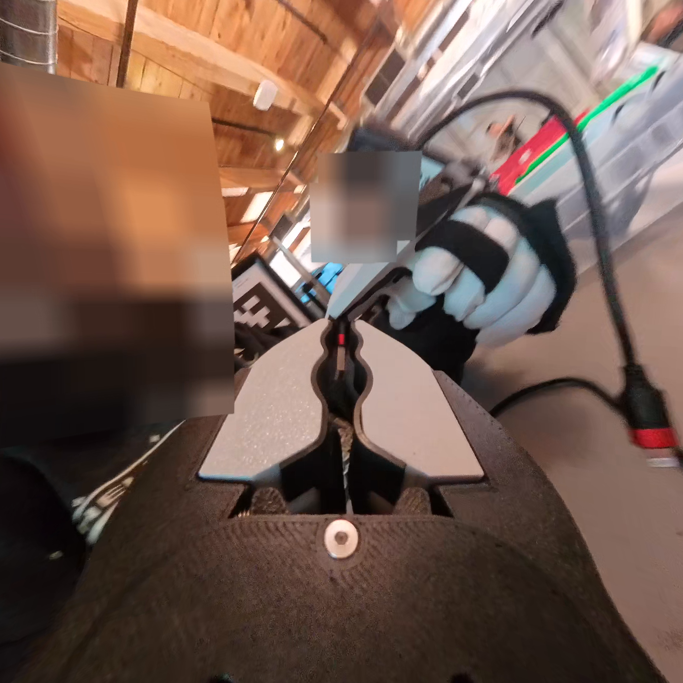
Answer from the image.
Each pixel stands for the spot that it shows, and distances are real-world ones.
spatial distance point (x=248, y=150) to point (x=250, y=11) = 152.5 cm
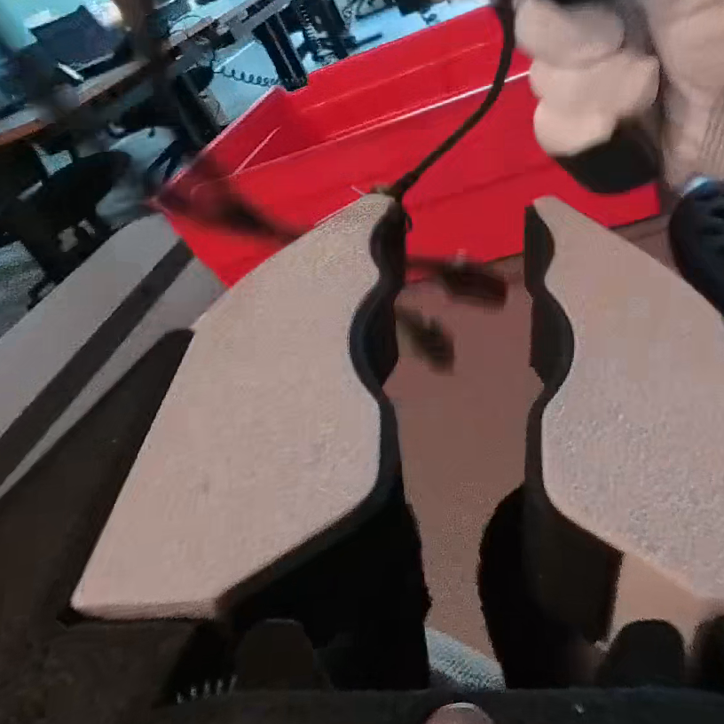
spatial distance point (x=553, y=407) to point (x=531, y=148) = 28.9 cm
